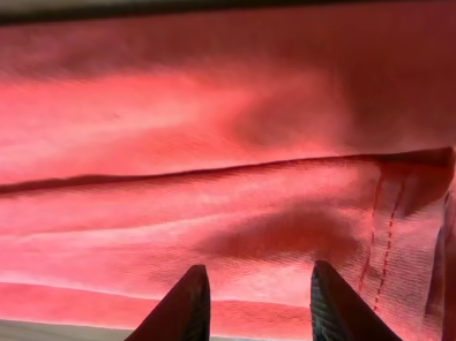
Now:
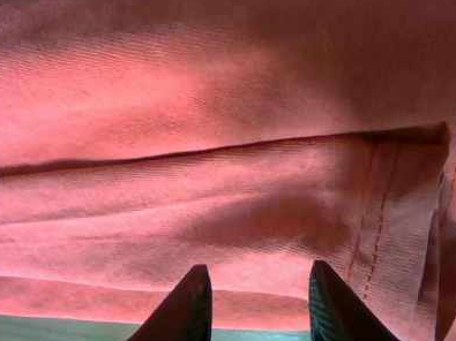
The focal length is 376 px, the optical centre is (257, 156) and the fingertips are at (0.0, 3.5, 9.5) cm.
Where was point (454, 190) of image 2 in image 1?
out of view
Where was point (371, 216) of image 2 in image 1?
[380, 233]
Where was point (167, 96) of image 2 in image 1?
[191, 119]
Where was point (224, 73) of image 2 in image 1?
[246, 100]
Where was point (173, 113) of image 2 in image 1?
[196, 134]
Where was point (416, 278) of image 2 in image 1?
[423, 291]
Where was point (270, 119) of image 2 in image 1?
[287, 141]
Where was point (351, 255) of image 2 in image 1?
[362, 269]
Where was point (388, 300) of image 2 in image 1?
[397, 312]
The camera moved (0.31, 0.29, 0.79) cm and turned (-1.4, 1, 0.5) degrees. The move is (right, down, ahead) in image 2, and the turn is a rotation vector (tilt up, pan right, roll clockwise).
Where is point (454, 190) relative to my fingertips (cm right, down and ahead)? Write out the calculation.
Match in image 1: out of view, so can't triangulate
Depth by eye ≈ 11.0 cm
Right of the camera = (x − centre x) × depth ÷ focal length = (454 − 257) × 11.0 ÷ 376 = 5.8 cm
Down from the camera = (y − centre y) × depth ÷ focal length = (190 − 156) × 11.0 ÷ 376 = 1.0 cm
From the fingertips = (right, down, depth) − fingertips = (5.8, 1.0, 11.0) − (0.0, 3.5, 9.5) = (5.8, -2.5, 1.5) cm
Between the fingers? no
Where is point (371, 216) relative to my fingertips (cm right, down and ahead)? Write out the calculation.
Match in image 1: (380, 233)
Lens distortion: small
With the camera's turn undone = (380, 233) rotated by (1.4, -1, -0.5) degrees = (373, 222)
Disparity in y = 222 − 216 = 6 px, too small to triangulate
Depth by eye ≈ 10.1 cm
Right of the camera = (x − centre x) × depth ÷ focal length = (371 − 257) × 10.1 ÷ 376 = 3.1 cm
Down from the camera = (y − centre y) × depth ÷ focal length = (216 − 156) × 10.1 ÷ 376 = 1.6 cm
From the fingertips = (right, down, depth) − fingertips = (3.1, 1.6, 10.1) − (0.0, 3.5, 9.5) = (3.1, -1.9, 0.6) cm
Between the fingers? maybe
